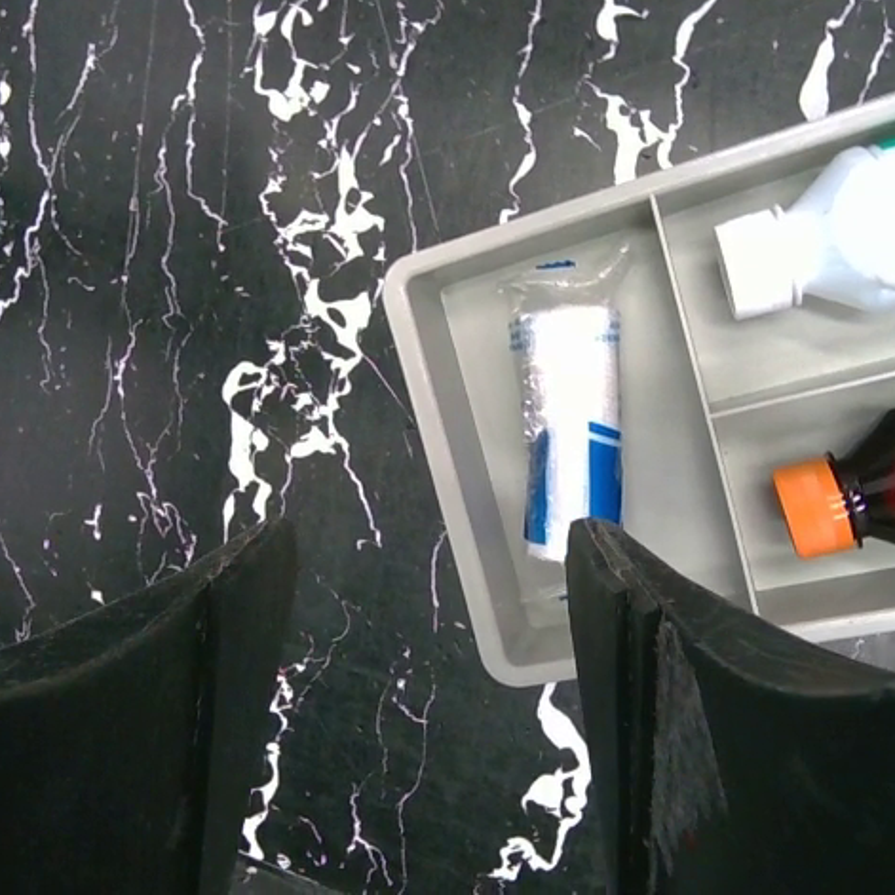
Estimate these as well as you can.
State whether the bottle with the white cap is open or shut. Shut, with its cap on
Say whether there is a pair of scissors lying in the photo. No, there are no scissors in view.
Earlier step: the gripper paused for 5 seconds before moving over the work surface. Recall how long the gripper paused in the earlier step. 5 seconds
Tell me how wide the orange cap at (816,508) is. 1.6 cm
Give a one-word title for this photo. Supplies
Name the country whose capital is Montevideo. Montevideo is the capital of Uruguay.
